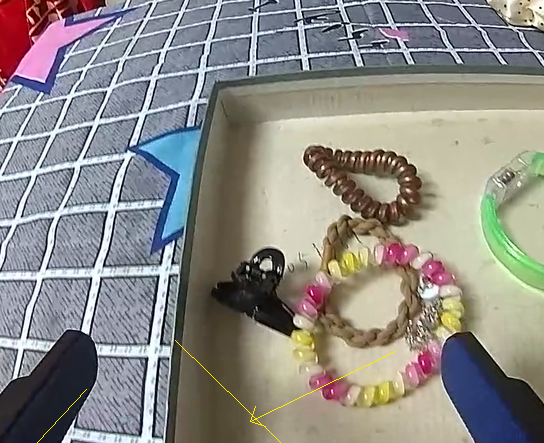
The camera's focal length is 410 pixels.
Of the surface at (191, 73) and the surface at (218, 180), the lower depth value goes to the surface at (218, 180).
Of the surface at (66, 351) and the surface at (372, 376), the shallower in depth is the surface at (66, 351).
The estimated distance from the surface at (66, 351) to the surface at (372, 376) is 11.6cm.
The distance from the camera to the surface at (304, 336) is 16.0cm.
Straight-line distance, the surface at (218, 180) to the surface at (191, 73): 13.4cm.
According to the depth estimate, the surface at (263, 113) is 24.4cm from the camera.
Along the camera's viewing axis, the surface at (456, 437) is 13.6cm out.
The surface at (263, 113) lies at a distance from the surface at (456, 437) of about 20.0cm.
